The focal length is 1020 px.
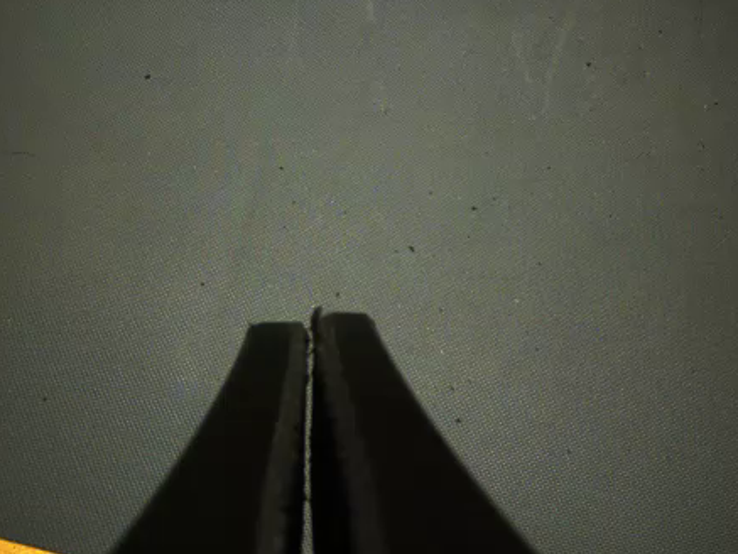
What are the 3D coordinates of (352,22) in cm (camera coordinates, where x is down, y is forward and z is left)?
(-9.1, 36.5, 0.6)

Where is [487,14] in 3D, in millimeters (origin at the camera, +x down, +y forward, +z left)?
(-95, 374, -43)

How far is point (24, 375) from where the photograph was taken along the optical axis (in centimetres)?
29.1

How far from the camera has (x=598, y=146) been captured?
0.36m

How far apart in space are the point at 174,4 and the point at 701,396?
21.8 cm

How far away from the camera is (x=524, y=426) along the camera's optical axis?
1.021 feet

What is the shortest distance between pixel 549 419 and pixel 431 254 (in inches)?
2.47

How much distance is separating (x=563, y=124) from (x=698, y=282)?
0.229 ft

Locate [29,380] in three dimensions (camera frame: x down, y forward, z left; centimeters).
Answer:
(3.0, 29.1, 9.7)

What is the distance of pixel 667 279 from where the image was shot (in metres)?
0.34

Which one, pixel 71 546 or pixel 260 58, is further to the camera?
pixel 260 58

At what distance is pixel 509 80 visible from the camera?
1.194 ft

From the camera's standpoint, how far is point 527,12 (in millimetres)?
377

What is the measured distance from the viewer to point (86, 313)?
301 millimetres

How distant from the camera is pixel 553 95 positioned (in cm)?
36.4

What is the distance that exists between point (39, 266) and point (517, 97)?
0.17m

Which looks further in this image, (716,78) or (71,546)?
(716,78)

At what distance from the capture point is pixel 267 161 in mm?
334

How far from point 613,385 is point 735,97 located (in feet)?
0.41

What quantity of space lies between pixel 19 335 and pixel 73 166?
0.191 ft
